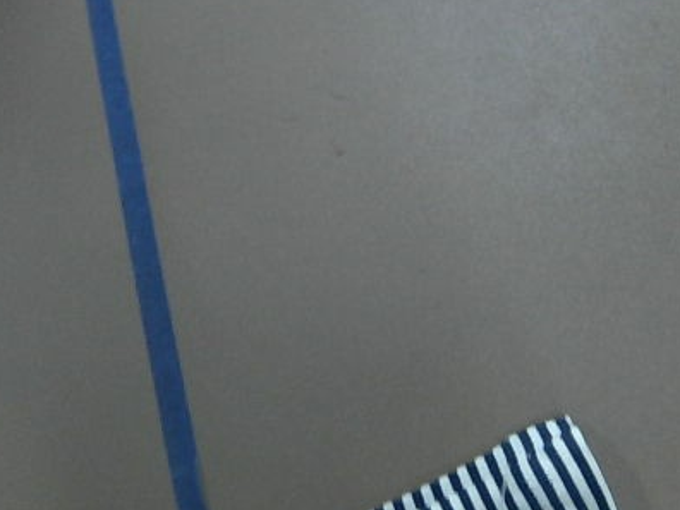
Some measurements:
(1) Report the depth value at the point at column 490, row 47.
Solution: 10.9 in.
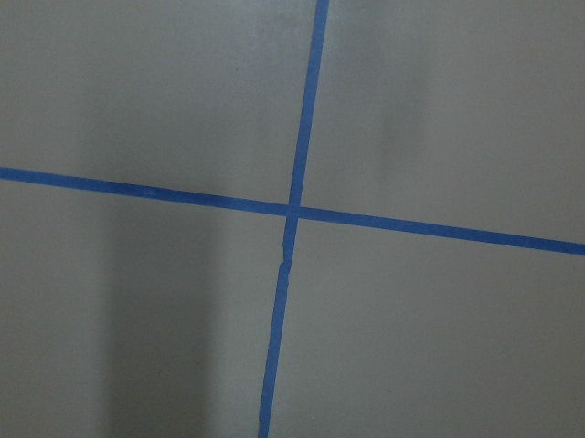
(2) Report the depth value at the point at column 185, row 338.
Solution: 14.2 in.
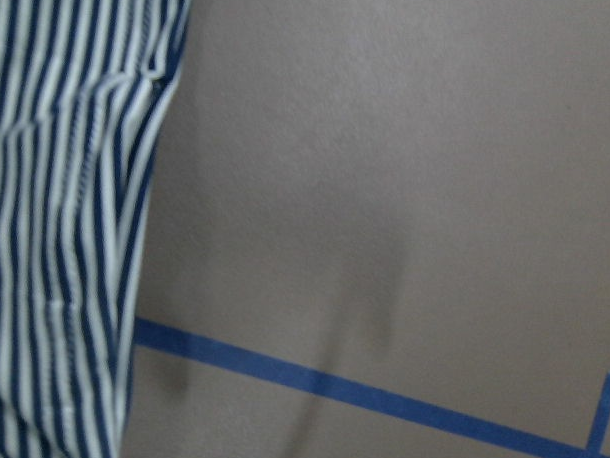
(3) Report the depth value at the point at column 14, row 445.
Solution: 6.1 in.
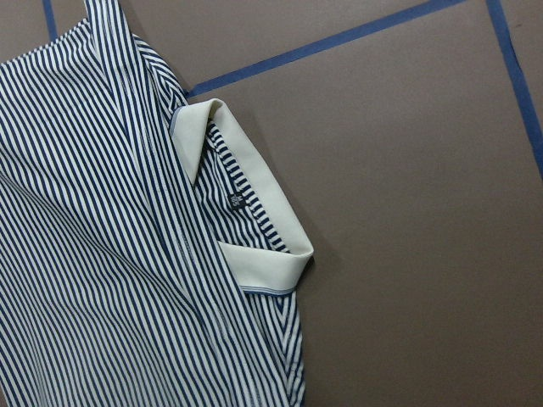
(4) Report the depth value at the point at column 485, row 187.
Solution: 11.9 in.
